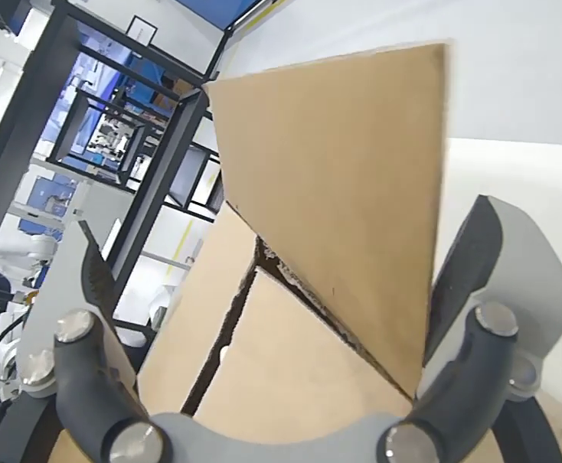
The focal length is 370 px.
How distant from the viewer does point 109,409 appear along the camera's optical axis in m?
0.07

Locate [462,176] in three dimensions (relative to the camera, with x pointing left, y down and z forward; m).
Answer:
(-0.168, -0.046, 0.336)

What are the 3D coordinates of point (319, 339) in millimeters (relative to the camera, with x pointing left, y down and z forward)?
(-17, 51, 174)

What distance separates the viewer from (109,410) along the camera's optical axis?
7.0 cm

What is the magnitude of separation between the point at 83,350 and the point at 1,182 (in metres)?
0.98

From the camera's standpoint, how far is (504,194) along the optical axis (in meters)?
0.29

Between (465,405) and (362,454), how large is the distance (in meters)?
0.02

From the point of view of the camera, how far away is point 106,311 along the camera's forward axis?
9.4 cm

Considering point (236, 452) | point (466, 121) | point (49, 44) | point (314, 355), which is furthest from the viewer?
point (466, 121)

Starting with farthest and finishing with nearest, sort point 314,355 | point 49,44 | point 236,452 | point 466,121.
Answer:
point 466,121 → point 49,44 → point 314,355 → point 236,452

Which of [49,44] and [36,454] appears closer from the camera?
[36,454]

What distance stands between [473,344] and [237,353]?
162 millimetres

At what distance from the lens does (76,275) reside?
9.7 centimetres

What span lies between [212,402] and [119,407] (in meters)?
0.15

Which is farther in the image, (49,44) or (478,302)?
(49,44)

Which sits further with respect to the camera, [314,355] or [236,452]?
[314,355]

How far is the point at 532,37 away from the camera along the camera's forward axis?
965 millimetres

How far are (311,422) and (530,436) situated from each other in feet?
0.31

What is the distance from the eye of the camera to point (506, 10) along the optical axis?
3.509 feet

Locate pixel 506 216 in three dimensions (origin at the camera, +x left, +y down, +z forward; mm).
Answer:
(-53, -2, 85)

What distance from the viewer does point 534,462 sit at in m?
0.08

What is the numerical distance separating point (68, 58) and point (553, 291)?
3.566 ft

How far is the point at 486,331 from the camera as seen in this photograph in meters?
0.07
